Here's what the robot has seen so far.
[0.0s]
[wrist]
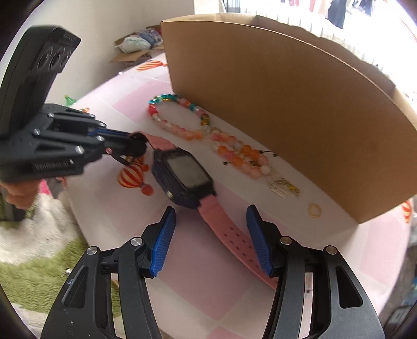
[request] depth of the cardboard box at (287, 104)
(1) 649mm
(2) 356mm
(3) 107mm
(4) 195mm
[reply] 3
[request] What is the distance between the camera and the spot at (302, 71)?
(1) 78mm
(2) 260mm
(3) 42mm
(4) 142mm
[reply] 1
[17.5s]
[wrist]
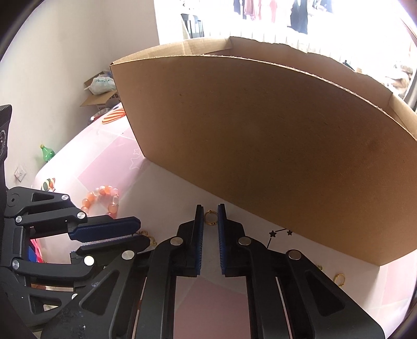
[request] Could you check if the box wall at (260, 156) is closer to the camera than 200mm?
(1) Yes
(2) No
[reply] 1
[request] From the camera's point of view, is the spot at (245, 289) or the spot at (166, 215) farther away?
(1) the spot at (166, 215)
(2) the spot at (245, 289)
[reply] 1
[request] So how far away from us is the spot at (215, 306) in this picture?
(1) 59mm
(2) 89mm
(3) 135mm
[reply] 2
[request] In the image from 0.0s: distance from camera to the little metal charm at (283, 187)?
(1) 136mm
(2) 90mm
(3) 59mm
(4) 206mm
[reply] 1
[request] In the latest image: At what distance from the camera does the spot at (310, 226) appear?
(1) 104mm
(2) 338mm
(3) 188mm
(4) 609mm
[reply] 1
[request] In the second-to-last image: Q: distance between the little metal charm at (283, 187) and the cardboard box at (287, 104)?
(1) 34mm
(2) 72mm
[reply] 2
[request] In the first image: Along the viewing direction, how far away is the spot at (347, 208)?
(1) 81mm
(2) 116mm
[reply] 2
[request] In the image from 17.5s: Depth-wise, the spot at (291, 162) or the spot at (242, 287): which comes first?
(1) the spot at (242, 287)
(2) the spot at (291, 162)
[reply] 2
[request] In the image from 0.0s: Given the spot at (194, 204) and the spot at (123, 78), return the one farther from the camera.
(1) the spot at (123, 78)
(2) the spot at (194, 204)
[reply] 1
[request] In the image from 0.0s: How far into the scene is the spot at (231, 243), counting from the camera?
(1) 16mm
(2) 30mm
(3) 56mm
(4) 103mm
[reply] 4
